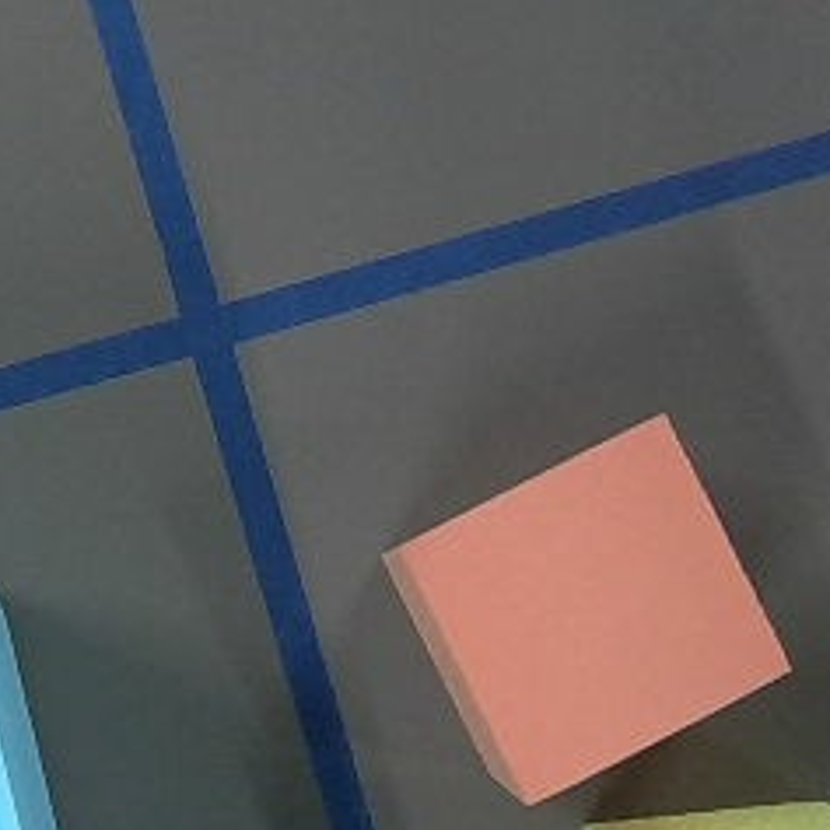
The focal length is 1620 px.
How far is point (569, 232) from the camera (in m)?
0.396
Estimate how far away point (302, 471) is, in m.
0.394
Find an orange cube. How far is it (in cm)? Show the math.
Pixel: (590, 611)
Endpoints: (523, 485), (655, 744)
Size in the image = √((655 − 523)² + (744 − 485)²) = 291 px
Physical size ≈ 6.1 cm
Distance from the camera = focal length × physical size ÷ size in the image = 1620 × 6.1 ÷ 291 = 34.0 cm
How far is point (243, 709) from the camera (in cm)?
39.4
